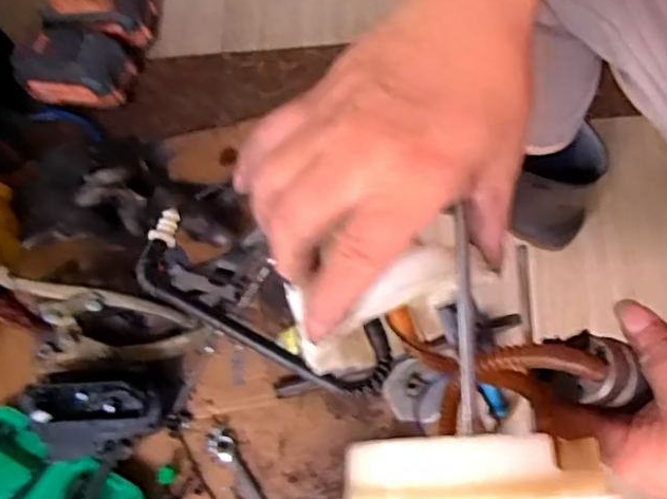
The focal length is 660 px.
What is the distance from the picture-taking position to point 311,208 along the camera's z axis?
0.275 m

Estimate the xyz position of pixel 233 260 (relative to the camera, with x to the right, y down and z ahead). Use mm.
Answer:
(-110, 14, 791)

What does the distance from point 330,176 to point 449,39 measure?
72mm

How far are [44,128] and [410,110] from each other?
82.8 cm

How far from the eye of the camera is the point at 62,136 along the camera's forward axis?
97.2 centimetres

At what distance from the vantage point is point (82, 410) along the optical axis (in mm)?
685

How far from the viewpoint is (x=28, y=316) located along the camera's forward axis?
0.745 meters

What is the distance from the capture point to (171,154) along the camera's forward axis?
0.887 m

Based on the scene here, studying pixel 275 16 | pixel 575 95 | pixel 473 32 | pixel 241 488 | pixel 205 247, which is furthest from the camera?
pixel 275 16

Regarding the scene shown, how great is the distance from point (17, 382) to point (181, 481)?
22.4cm

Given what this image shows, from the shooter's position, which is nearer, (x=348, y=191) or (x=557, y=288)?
(x=348, y=191)

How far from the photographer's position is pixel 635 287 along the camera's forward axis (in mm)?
711

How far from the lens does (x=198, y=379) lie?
74.6cm

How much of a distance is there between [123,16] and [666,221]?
0.727m

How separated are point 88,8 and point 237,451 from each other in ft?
1.929

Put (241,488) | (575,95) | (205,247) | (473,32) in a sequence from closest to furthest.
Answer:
(473,32), (575,95), (241,488), (205,247)

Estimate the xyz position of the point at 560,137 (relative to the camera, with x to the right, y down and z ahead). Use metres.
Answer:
(0.213, -0.105, 0.604)

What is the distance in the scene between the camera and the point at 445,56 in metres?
0.263

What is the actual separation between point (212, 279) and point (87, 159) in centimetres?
23.1

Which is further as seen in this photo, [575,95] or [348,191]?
[575,95]

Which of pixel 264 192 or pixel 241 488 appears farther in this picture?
pixel 241 488

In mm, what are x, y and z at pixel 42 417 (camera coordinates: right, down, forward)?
(-272, 162, 678)

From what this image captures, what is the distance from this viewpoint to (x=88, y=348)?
0.761 metres
